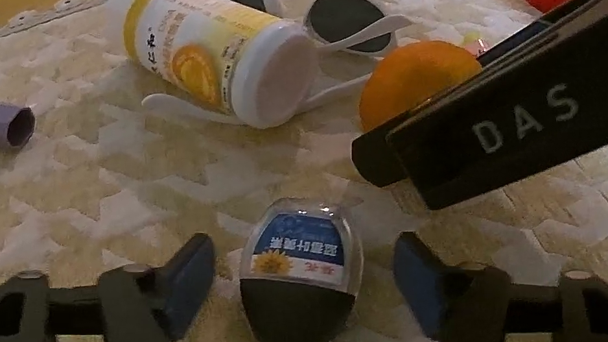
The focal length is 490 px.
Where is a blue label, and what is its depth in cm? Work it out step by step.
Pixel: (303, 239)
Edge pixels: (257, 241), (343, 252)
Size in the image = √((343 − 257)² + (252 − 241)²) = 87 px
Physical size ≈ 2.8 cm
Depth = focal length × physical size / size in the image = 490 × 2.8 / 87 = 15.8 cm
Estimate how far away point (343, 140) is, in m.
0.204
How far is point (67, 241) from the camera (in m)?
0.165
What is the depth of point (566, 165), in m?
0.194
